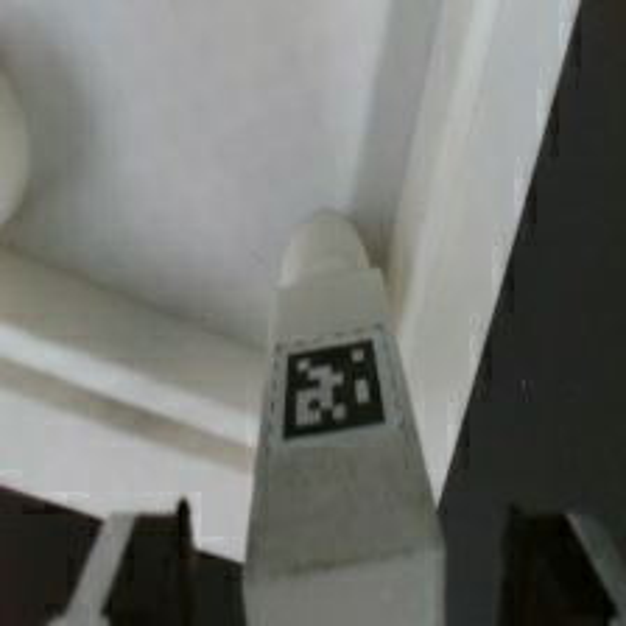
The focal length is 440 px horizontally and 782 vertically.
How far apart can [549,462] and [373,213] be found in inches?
3.96

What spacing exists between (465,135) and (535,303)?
0.220 feet

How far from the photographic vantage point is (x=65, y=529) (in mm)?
174

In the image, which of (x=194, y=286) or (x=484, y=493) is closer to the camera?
(x=194, y=286)

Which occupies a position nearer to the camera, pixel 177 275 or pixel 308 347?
pixel 308 347

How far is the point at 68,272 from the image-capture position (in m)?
0.146

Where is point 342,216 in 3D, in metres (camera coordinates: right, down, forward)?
(0.008, -0.017, 0.147)

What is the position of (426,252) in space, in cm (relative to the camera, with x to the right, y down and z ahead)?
(3.1, -0.9, 12.7)

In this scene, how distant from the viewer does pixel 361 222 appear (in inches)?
5.90

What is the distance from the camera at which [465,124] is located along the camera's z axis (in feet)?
0.388

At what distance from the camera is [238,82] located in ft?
0.448

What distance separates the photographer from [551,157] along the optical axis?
0.501 feet

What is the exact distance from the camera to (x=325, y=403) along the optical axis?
0.292 feet

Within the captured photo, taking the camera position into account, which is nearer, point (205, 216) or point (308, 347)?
point (308, 347)

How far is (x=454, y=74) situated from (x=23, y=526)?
0.181m

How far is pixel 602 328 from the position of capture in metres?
0.171

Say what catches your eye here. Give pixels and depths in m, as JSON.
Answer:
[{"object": "tagged leg", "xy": [336, 392], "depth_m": 0.091}]

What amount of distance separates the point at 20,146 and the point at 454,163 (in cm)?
12.6
